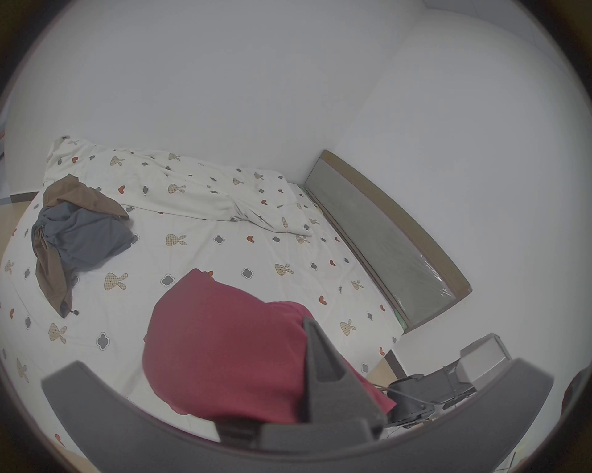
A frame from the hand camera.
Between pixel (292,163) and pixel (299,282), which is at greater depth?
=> pixel (292,163)
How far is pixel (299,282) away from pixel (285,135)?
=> 106 centimeters
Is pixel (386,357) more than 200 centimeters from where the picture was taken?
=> nope
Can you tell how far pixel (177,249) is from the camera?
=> 50 centimeters
